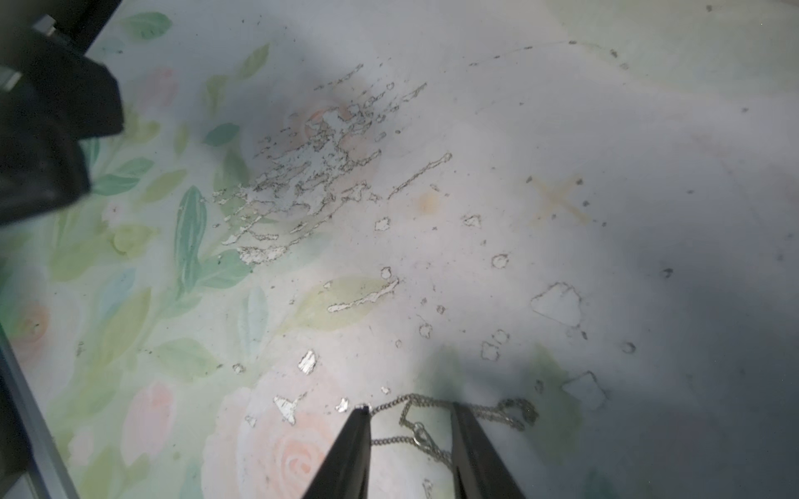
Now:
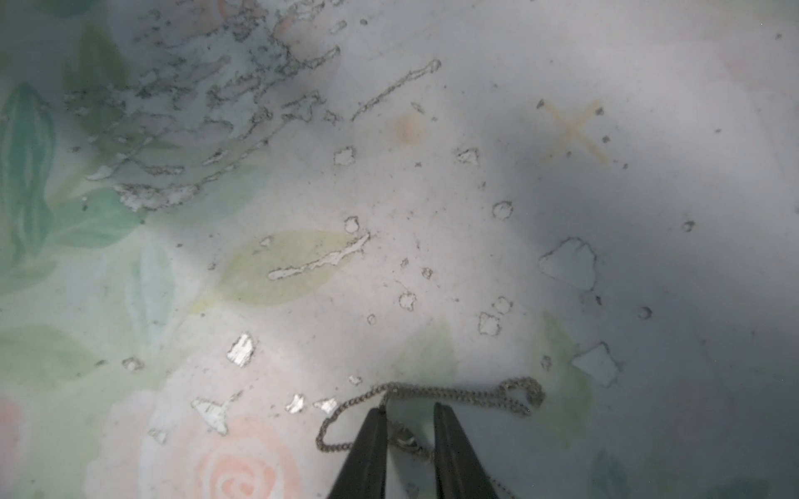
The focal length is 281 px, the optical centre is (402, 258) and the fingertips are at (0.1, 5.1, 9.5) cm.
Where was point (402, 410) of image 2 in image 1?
[420, 415]
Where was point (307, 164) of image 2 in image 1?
[357, 230]
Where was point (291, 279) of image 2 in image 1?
[343, 312]
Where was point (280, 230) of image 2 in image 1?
[337, 276]
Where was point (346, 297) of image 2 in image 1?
[381, 326]
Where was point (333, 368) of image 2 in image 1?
[369, 379]
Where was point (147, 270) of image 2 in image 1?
[252, 303]
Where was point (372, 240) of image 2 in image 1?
[400, 284]
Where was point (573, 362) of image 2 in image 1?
[563, 387]
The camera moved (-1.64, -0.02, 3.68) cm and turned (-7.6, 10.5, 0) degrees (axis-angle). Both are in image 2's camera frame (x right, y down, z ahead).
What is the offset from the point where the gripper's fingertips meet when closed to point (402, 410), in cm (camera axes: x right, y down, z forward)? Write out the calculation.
Same point in image 1: (420, 415)
Lens distortion: small, but non-square pixels can throw off triangulation
Estimated depth ~ 10.3 cm
Right of the camera ~ 0.0 cm
Down from the camera ~ 5.2 cm
From the fingertips = (right, down, depth) - fingertips = (0.0, 5.2, 10.3) - (0.1, 5.1, 9.5) = (-0.1, 0.1, 0.8) cm
Between the fingers? maybe
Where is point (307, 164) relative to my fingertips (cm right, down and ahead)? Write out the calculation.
Same point in image 1: (357, 230)
Lens distortion: small, but non-square pixels can throw off triangulation
Estimated depth ~ 11.1 cm
Right of the camera ~ -3.8 cm
Down from the camera ~ -3.5 cm
From the fingertips = (right, down, depth) - fingertips = (-3.8, -3.5, 11.1) - (0.1, 5.1, 9.5) = (-3.9, -8.6, 1.6) cm
Between the fingers? no
